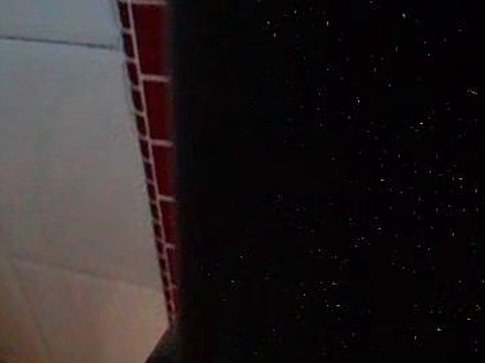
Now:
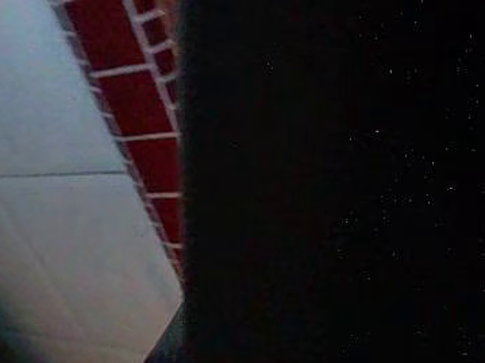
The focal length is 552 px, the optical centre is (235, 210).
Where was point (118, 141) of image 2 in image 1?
[122, 2]
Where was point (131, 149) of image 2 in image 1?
[136, 15]
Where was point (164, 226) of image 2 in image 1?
[148, 116]
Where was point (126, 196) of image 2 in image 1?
[108, 76]
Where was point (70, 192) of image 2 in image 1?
[34, 63]
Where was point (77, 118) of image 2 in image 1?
out of view
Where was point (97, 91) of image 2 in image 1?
out of view
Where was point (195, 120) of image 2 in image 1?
moved
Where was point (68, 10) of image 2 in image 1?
out of view
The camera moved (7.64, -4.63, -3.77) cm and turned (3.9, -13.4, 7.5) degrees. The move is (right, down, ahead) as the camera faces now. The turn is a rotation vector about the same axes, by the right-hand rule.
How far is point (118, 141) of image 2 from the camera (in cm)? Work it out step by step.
In image 1: (122, 2)
Lens distortion: small
With the camera's turn undone = (122, 2) rotated by (-3.9, 13.4, -7.5) degrees = (231, 56)
Disparity in x = 231 - 118 = 113 px
Pixels from centre = 231 - 235 = -4 px
Depth = (focal length * move right - pixels from centre * move ahead) / disparity = (552 * 7.64 - (-4) * (-3.77)) / 113 = (4217.28 - 15.08) / 113 = 4202.2 / 113 = 37.2 cm
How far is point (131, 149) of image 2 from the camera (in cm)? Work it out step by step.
In image 1: (136, 15)
Lens distortion: small
With the camera's turn undone = (136, 15) rotated by (-3.9, 13.4, -7.5) degrees = (245, 65)
Disparity in x = 245 - 131 = 114 px
Pixels from centre = 245 - 235 = 10 px
Depth = (focal length * move right - pixels from centre * move ahead) / disparity = (552 * 7.64 - 10 * (-3.77)) / 114 = (4217.28 - (-37.7)) / 114 = 4254.98 / 114 = 37.3 cm
